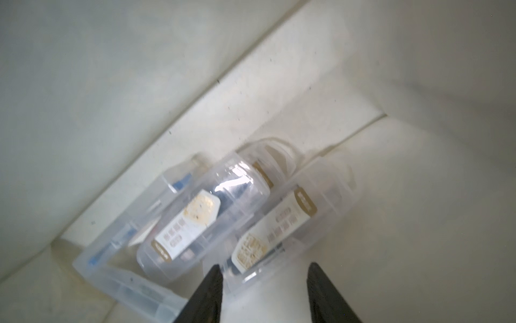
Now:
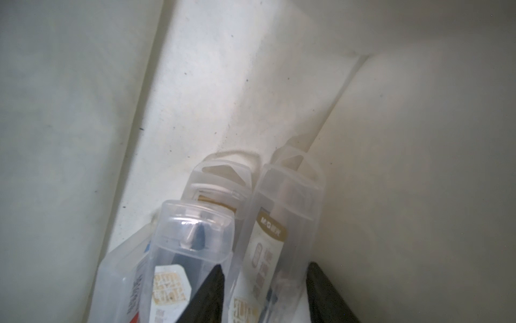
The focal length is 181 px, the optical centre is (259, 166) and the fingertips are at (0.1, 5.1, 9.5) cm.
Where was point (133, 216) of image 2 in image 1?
[172, 144]
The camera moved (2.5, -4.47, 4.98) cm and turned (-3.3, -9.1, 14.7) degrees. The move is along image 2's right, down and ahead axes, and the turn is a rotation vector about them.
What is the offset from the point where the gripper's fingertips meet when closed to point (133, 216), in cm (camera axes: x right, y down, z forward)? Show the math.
In image 1: (172, 144)
Lens distortion: small, but non-square pixels can throw off triangulation
Estimated depth ~ 13.0 cm
Right of the camera ~ -9.1 cm
Down from the camera ~ 3.4 cm
Offset = (right, down, depth) - fingertips = (-9.1, 3.4, 13.0) - (0.1, 5.1, 9.5) = (-9.2, -1.7, 3.5) cm
Would closing now pinch that exact spot? no
